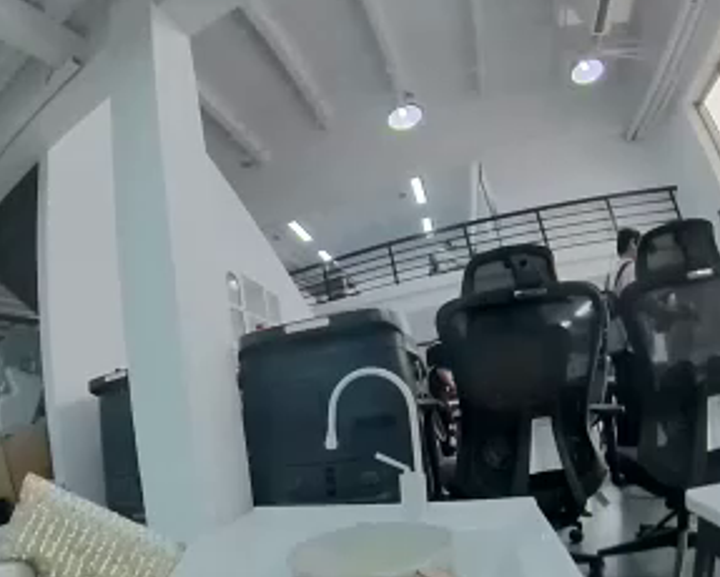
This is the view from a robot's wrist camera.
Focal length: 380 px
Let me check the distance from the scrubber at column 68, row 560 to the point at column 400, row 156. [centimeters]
679.1 centimeters
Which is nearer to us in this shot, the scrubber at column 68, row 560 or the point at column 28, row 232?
the scrubber at column 68, row 560
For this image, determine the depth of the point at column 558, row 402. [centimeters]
110.4 centimeters
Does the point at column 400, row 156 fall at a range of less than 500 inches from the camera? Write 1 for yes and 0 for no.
1
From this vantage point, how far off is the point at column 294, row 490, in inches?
39.0 inches
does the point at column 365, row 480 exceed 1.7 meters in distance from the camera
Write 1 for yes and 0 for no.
0
